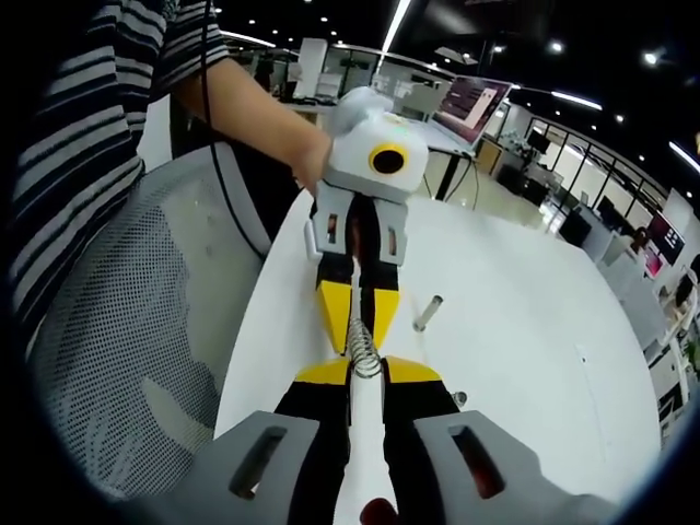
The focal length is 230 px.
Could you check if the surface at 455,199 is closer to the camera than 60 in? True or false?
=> False
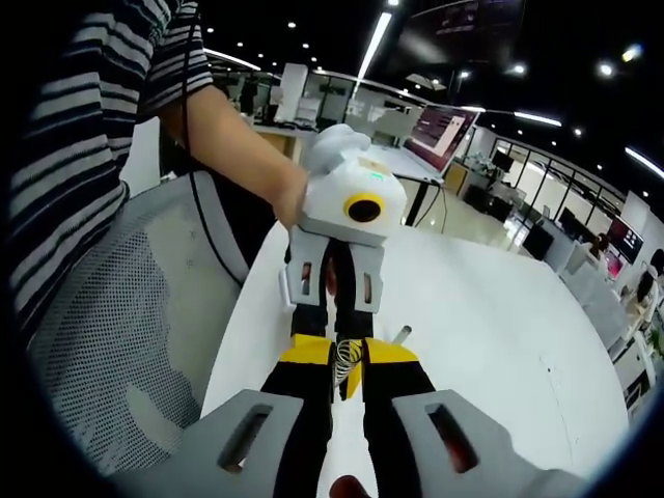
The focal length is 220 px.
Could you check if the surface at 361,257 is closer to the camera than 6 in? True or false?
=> False
